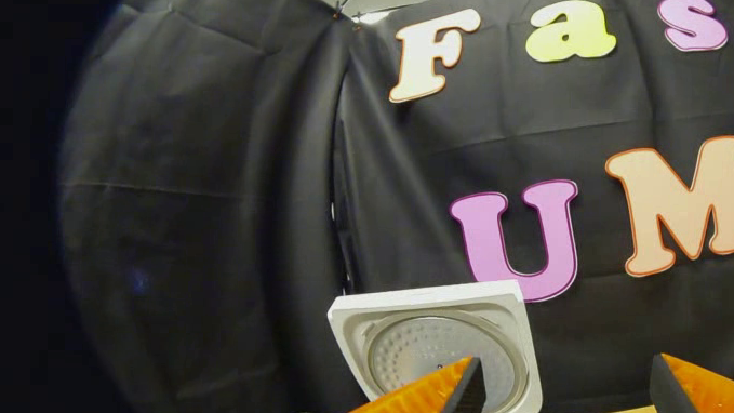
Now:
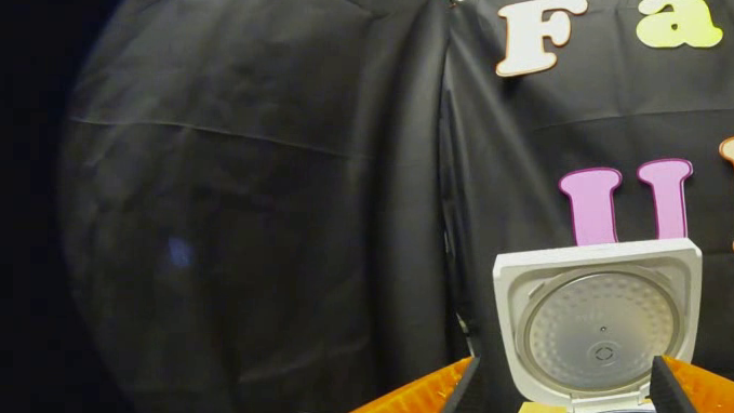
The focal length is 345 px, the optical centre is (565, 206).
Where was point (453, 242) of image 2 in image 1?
[351, 272]
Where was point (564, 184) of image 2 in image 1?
[455, 210]
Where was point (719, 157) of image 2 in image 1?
[606, 175]
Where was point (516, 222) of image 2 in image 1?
[407, 250]
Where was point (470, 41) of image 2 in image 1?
[370, 66]
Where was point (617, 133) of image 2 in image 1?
[503, 155]
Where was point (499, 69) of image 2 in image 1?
[392, 95]
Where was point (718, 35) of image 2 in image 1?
[611, 42]
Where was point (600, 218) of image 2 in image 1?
[490, 244]
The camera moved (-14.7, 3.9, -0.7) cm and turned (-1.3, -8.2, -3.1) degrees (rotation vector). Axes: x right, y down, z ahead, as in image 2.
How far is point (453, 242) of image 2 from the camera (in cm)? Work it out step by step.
In image 1: (351, 272)
Lens distortion: too large to triangulate
Depth ≈ 76.7 cm
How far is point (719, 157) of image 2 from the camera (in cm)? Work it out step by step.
In image 1: (606, 175)
Lens distortion: too large to triangulate
Depth ≈ 70.0 cm
